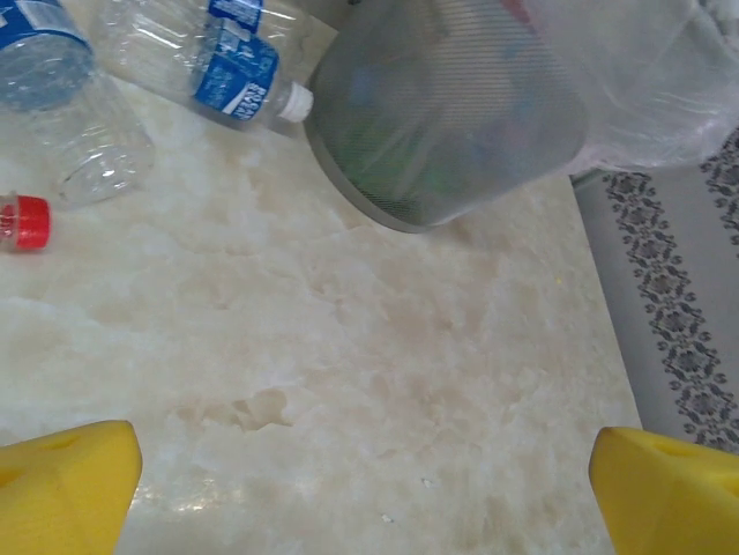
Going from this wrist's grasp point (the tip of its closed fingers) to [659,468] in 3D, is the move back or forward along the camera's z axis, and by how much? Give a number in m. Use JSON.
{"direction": "back", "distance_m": 0.019}

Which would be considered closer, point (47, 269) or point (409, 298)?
point (47, 269)

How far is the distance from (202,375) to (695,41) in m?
0.345

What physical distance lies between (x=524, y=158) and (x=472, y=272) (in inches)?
7.18

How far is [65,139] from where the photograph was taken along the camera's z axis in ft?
0.927

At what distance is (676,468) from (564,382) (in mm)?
535

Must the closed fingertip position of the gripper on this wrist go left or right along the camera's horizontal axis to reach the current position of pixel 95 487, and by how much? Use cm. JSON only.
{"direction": "left", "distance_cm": 4.8}

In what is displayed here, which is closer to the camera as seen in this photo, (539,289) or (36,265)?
(36,265)

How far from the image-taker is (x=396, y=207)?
0.436m

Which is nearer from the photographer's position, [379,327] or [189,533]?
[189,533]

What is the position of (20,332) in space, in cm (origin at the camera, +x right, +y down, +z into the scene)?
(-18.6, 2.8, 24.4)

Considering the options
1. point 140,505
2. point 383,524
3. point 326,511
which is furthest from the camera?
point 383,524

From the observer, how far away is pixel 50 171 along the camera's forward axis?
11.08 inches

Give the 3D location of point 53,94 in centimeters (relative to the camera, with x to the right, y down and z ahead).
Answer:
(-18.0, -10.9, 26.2)

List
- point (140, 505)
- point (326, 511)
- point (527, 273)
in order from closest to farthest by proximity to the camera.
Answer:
1. point (140, 505)
2. point (326, 511)
3. point (527, 273)

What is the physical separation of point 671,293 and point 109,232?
74.5 cm

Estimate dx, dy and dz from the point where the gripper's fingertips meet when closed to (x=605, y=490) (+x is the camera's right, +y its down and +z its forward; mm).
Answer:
(48, 8, -4)

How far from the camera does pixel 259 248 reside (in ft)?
1.170

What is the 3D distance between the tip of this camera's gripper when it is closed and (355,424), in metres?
0.272

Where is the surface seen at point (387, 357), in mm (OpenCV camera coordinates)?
(22, 67, 397)

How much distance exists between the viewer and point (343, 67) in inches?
15.15

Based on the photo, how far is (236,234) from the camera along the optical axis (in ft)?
1.142

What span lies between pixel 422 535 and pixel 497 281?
298 mm

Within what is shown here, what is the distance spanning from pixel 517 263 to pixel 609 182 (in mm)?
333

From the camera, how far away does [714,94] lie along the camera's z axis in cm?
27.2

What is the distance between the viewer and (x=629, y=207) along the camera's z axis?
2.458 feet

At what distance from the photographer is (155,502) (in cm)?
25.5
